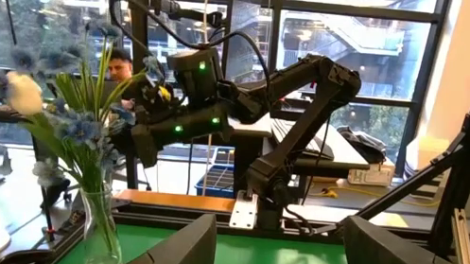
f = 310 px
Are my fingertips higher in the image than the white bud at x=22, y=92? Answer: No.
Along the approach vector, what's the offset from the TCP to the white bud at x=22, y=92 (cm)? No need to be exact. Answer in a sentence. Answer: The fingertips would come level with the white bud at x=22, y=92 after a forward move of 25 centimeters.
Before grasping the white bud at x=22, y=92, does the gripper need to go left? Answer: yes
